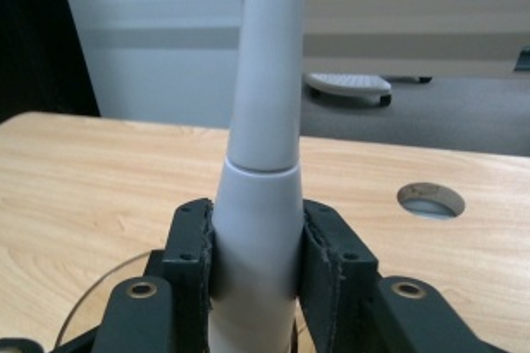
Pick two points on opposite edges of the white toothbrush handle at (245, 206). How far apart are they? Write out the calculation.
Physical size ~ 2.1 cm
Edges: (214, 205), (302, 208)
Apparent size = sqrt((302 - 214)**2 + (208 - 205)**2) = 88 px
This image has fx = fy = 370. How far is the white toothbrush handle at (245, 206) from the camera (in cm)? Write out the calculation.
Distance = focal length * physical size / apparent size = 370 * 2.1 / 88 = 8.8 cm
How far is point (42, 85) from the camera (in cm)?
140.6
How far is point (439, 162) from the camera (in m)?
0.337
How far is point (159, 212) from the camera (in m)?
0.328
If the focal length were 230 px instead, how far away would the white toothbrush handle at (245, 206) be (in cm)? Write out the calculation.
Distance = focal length * physical size / apparent size = 230 * 2.1 / 88 = 5.5 cm
